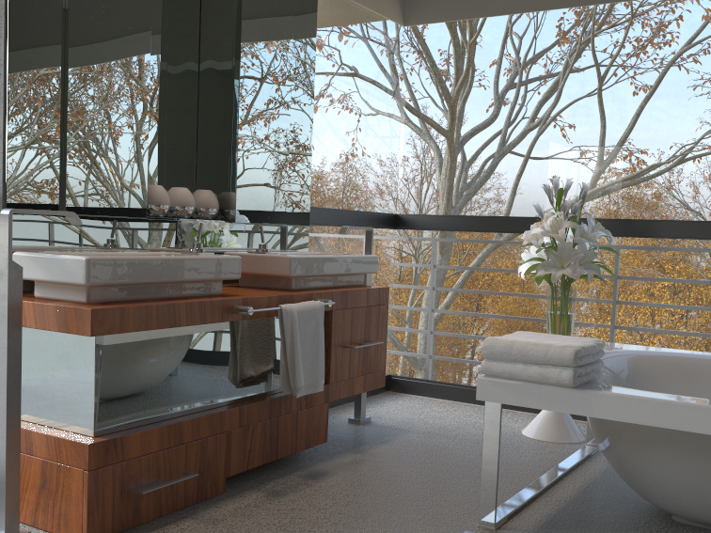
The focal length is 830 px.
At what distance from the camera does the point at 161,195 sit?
3.32 metres

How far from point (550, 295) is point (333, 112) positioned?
3042 mm

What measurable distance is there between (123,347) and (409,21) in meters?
3.10

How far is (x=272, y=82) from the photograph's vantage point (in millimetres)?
3835

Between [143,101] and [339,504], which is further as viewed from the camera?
[143,101]

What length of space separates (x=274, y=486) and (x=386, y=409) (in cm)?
155

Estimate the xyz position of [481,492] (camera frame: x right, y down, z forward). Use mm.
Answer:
(415, 748, 2766)

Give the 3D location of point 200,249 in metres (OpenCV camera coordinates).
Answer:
(-0.58, -0.06, 3.10)

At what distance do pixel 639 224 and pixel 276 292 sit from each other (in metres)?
2.08

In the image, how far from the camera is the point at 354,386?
3.74 metres

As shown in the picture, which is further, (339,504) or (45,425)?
(339,504)

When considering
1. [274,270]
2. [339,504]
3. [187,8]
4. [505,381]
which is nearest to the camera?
[505,381]

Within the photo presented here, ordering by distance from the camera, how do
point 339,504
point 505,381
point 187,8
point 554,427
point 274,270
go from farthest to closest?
point 554,427 → point 187,8 → point 274,270 → point 339,504 → point 505,381

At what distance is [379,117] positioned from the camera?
23.6 ft

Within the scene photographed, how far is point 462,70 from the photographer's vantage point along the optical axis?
17.3m

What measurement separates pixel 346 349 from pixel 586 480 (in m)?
1.12

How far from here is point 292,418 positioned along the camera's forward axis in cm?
333

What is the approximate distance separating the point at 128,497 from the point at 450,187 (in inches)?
598

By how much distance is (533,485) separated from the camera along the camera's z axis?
10.5ft

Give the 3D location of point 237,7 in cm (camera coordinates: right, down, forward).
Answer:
(-51, -112, 363)

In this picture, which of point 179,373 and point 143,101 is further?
point 143,101

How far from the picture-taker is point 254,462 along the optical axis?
3116 mm

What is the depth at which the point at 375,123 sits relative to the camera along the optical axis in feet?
23.7
